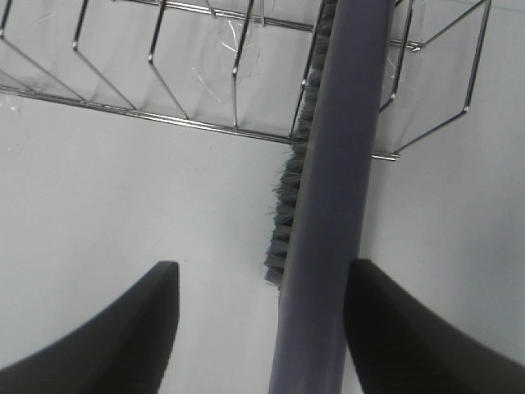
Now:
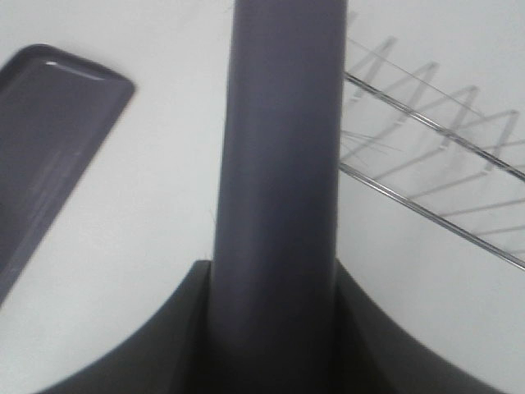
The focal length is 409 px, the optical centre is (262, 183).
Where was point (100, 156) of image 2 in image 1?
out of view
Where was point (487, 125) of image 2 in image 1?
out of view
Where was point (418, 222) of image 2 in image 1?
[216, 138]
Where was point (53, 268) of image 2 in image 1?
out of view
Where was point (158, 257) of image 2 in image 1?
out of view
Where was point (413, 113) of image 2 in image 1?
out of view
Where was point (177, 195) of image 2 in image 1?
out of view
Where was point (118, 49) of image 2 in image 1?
out of view
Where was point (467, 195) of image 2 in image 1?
[276, 81]
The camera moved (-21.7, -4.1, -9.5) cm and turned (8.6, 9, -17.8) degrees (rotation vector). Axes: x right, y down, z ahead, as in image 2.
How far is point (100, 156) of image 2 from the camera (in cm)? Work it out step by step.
Match in image 1: out of view, so can't triangulate
Estimated depth ≈ 33.7 cm
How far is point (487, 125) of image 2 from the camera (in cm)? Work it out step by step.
Match in image 1: out of view, so can't triangulate
Estimated depth ≈ 41.1 cm
